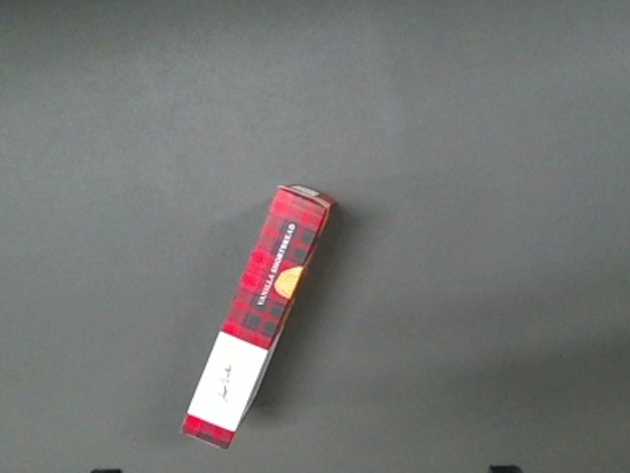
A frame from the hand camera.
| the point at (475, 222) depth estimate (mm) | 553 |
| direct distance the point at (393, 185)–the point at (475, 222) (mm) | 81 |
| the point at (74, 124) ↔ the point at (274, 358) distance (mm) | 278 |
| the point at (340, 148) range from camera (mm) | 557 |
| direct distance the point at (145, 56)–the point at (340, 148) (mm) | 188 |
